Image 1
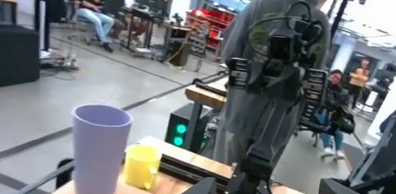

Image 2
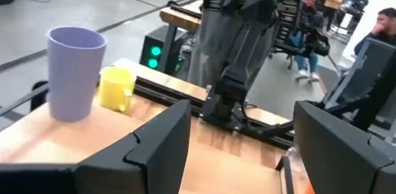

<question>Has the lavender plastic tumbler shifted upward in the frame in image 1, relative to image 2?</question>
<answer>no</answer>
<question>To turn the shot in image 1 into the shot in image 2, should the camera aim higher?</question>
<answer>no</answer>
